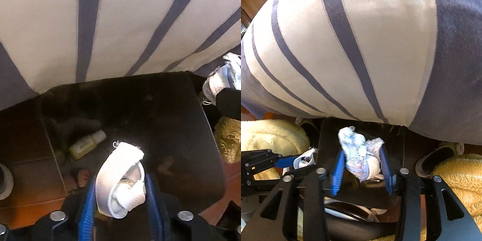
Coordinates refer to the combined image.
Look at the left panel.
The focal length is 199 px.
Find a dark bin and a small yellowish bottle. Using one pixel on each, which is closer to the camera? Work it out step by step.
Dark bin: pixel (187, 121), depth ≈ 23.1 cm
Small yellowish bottle: pixel (87, 144), depth ≈ 19.7 cm
Comparison: 19.7 < 23.1
Answer: small yellowish bottle
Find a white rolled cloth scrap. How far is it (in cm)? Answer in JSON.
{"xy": [123, 179], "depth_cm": 11.4}
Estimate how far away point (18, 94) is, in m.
0.155
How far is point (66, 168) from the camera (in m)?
0.187
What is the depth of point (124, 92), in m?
0.216
